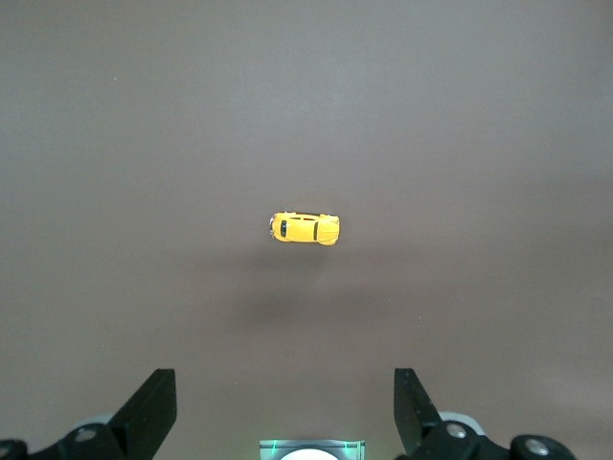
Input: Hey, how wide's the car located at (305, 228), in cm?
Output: 4.5 centimeters
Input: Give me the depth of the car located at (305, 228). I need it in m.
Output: 0.568 meters
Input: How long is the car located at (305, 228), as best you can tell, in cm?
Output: 10.9 centimeters
